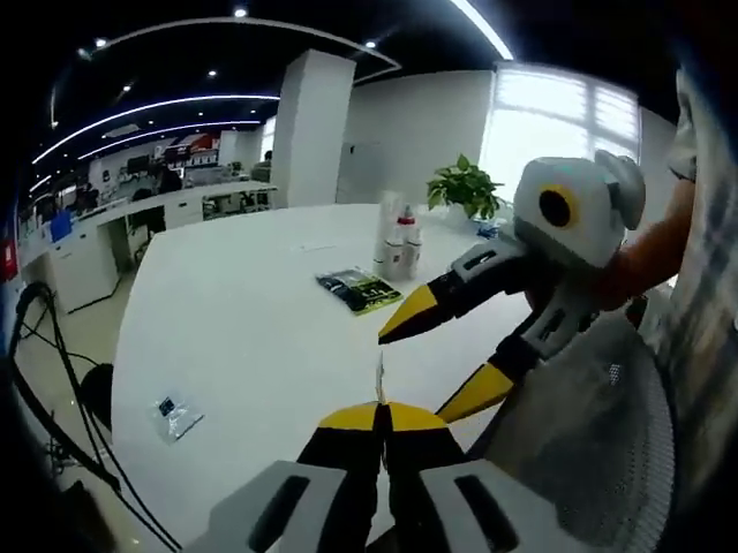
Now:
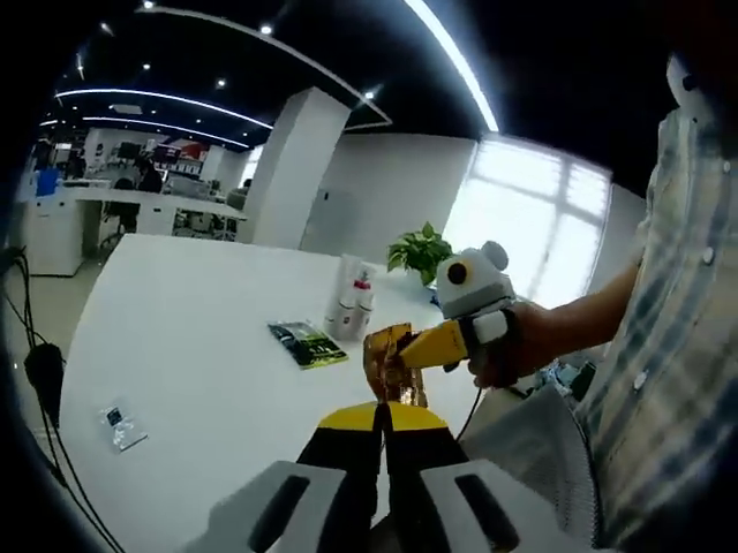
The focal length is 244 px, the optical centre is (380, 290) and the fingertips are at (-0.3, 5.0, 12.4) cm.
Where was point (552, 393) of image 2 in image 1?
[622, 323]
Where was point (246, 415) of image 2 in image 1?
[301, 372]
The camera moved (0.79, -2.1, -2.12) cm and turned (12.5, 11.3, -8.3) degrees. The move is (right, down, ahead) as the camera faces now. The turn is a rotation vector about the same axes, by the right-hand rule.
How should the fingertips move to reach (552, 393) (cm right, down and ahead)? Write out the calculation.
In image 1: (622, 323)
Lens distortion: too large to triangulate
Depth by eye ≈ 23.0 cm
Right of the camera ≈ 21.8 cm
Down from the camera ≈ 13.0 cm
From the fingertips = (right, down, depth) - fingertips = (21.8, 13.0, 23.0) - (-0.3, 5.0, 12.4) = (22.1, 8.0, 10.6) cm
Between the fingers? no
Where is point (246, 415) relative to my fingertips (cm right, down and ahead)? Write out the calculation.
In image 1: (301, 372)
Lens distortion: too large to triangulate
Depth by eye ≈ 23.6 cm
Right of the camera ≈ -16.3 cm
Down from the camera ≈ 15.2 cm
From the fingertips = (right, down, depth) - fingertips = (-16.3, 15.2, 23.6) - (-0.3, 5.0, 12.4) = (-16.0, 10.2, 11.2) cm
Between the fingers? no
